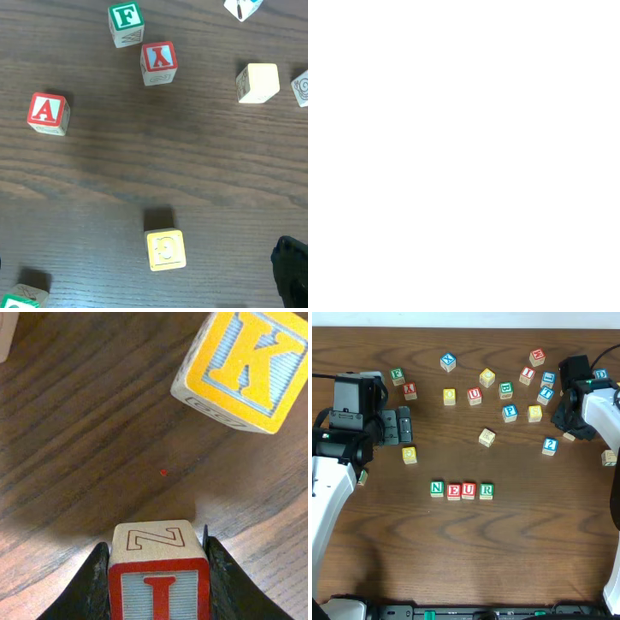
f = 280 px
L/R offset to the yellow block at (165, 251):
right: 2.7 centimeters
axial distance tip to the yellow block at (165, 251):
10.1 centimeters
